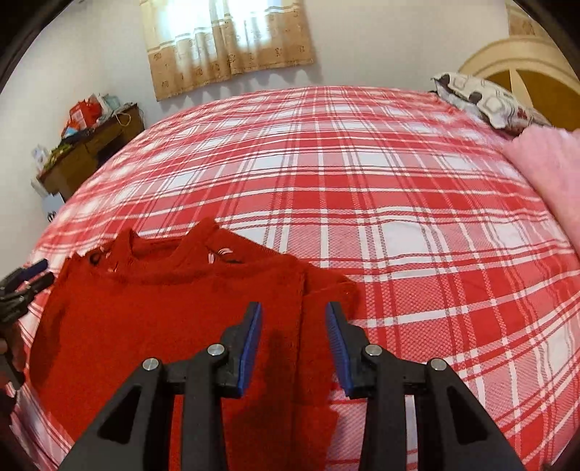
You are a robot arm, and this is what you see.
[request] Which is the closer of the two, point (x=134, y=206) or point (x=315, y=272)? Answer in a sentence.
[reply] That's point (x=315, y=272).
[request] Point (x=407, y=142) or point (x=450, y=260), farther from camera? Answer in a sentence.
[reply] Point (x=407, y=142) is deeper.
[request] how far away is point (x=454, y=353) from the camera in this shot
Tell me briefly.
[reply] 11.3 cm from the camera.
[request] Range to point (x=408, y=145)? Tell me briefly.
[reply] 33.2 cm or so.
